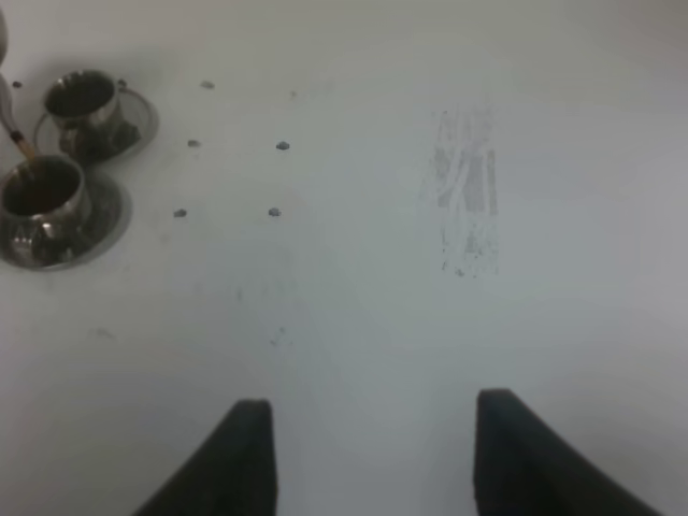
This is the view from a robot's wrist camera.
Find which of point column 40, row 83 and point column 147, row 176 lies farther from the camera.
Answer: The farther one is point column 40, row 83.
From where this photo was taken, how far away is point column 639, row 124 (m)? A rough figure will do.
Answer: About 0.50 metres.
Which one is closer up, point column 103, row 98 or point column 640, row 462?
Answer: Point column 640, row 462 is nearer.
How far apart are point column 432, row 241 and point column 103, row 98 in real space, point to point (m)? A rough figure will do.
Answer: It's about 0.28 metres.
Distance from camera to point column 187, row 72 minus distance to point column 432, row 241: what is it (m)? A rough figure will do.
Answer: 0.13 metres behind.
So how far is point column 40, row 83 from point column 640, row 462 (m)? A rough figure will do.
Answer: About 0.59 metres.
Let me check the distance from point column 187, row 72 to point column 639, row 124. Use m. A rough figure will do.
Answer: The distance is about 0.37 metres.
